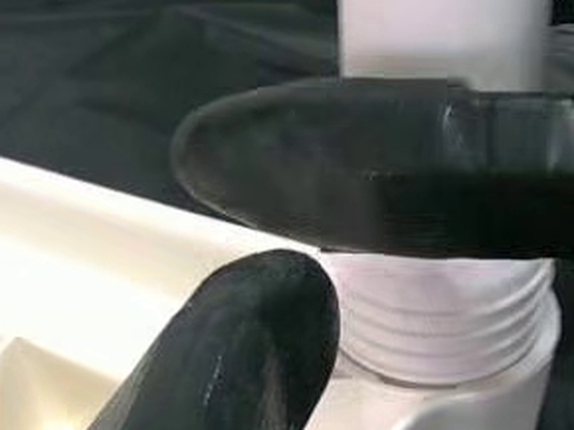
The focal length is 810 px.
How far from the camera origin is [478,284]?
0.146 m

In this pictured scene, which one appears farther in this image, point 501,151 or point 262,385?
point 501,151

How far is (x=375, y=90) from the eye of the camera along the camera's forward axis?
0.352ft

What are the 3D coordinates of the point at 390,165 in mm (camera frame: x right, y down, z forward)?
(14, -6, 105)

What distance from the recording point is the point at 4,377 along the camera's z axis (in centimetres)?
18.5

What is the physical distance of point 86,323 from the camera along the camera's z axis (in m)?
0.194

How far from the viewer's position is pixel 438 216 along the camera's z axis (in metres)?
0.106

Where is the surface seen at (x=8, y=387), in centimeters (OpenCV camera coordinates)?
(-6.0, 3.8, 18.3)

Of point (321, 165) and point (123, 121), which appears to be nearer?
point (321, 165)

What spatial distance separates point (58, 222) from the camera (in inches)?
8.58

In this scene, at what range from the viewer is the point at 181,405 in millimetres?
66

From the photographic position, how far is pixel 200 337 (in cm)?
7.4

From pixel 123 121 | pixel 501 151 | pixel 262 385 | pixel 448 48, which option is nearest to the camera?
pixel 262 385

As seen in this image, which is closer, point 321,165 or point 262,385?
point 262,385

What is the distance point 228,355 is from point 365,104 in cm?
4.7

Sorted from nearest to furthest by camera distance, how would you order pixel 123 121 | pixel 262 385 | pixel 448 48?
1. pixel 262 385
2. pixel 448 48
3. pixel 123 121

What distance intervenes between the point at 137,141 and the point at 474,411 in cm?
17.9

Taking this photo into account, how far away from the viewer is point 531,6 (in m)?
0.128

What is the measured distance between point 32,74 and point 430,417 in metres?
0.253

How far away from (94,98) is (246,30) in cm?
8.4

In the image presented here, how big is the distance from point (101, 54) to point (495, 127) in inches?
11.27

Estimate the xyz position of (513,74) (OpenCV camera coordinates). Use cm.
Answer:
(3.8, -2.3, 13.2)
